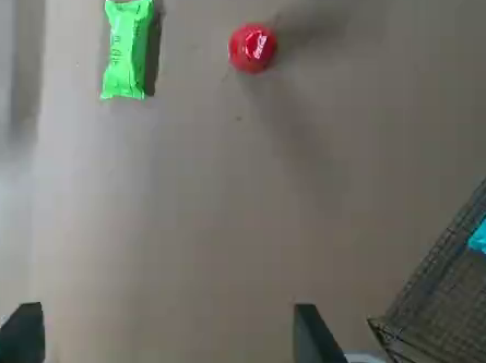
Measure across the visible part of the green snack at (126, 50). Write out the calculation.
Real span ~ 11.6 cm
Edge pixels: (125, 96), (129, 1)
Span in pixels = sqrt((129 - 125)**2 + (96 - 1)**2) = 95 px
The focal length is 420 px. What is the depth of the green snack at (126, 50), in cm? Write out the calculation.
Depth = focal length * real span / span in pixels = 420 * 11.6 / 95 = 51.3 cm
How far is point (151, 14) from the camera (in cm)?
51.9
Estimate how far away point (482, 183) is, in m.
0.555
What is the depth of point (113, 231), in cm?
60.1
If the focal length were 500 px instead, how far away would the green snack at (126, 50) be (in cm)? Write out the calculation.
Depth = focal length * real span / span in pixels = 500 * 11.6 / 95 = 61.1 cm
